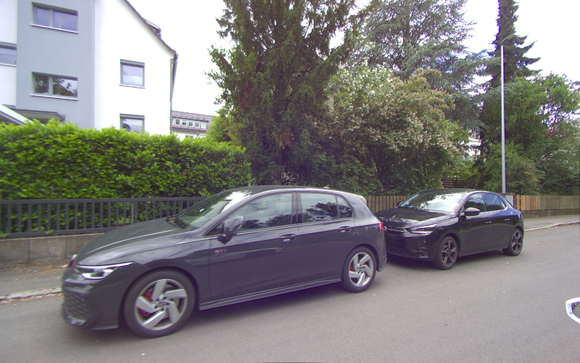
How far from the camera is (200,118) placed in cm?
4541

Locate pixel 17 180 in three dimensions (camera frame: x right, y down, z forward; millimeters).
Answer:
(-4811, -51, 5220)

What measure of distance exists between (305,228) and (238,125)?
5227 millimetres

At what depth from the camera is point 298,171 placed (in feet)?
27.7

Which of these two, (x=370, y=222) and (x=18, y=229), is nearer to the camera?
(x=370, y=222)

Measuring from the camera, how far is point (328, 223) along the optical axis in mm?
4029

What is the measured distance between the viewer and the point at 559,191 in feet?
56.3

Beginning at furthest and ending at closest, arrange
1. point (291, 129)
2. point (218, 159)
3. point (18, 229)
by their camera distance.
1. point (291, 129)
2. point (218, 159)
3. point (18, 229)

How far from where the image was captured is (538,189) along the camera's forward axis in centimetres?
1675

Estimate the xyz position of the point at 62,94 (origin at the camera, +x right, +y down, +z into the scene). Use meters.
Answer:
(-10.86, -4.06, 14.08)

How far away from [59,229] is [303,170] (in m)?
5.89

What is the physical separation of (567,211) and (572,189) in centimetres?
214

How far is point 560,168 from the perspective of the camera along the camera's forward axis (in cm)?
1664

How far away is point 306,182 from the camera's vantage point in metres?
8.78

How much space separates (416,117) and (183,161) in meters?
7.34

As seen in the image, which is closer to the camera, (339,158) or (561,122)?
(339,158)

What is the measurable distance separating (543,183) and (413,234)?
58.2 ft

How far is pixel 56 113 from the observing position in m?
13.4

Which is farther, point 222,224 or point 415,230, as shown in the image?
point 415,230

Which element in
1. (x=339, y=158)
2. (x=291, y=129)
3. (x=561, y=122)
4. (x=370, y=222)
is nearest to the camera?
(x=370, y=222)

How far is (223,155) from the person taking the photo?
6.83 metres

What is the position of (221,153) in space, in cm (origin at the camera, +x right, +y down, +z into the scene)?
(-162, -66, 680)

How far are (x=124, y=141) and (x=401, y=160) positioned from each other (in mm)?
7921
